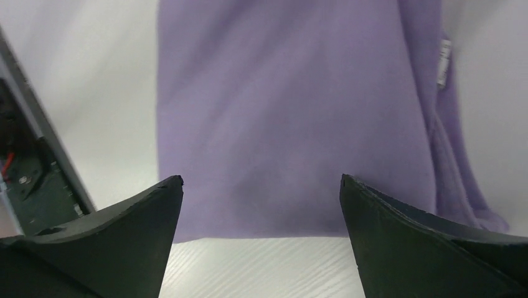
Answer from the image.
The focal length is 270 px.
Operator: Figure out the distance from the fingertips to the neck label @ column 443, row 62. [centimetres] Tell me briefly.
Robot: About 13.1 cm.
